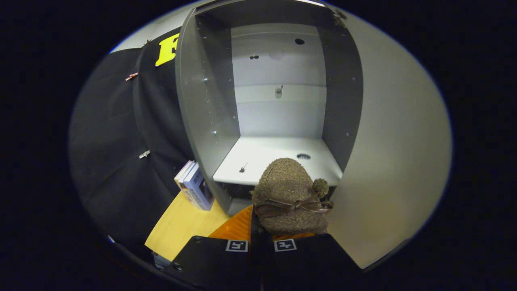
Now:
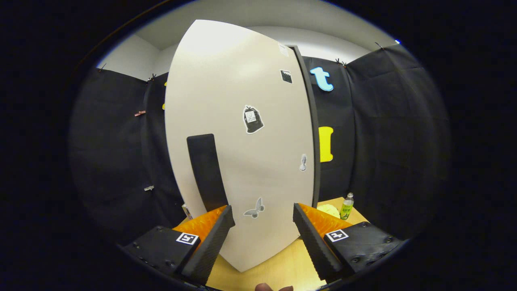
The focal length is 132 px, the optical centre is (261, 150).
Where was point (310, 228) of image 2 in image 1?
on the gripper
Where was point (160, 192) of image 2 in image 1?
[156, 156]
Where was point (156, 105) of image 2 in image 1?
[149, 66]
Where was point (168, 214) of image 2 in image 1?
[167, 179]
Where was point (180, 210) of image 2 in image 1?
hidden
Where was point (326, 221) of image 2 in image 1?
moved
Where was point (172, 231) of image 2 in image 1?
on the gripper
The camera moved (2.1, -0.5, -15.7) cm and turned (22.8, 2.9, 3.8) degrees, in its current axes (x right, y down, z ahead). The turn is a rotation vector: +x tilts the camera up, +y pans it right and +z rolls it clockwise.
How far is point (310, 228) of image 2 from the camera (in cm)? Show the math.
In image 1: it moves with the camera, so can't triangulate
Depth by eye ≈ 8.5 cm
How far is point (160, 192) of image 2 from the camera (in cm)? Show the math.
In image 1: (156, 156)
Lens distortion: too large to triangulate
Depth by eye ≈ 79.5 cm
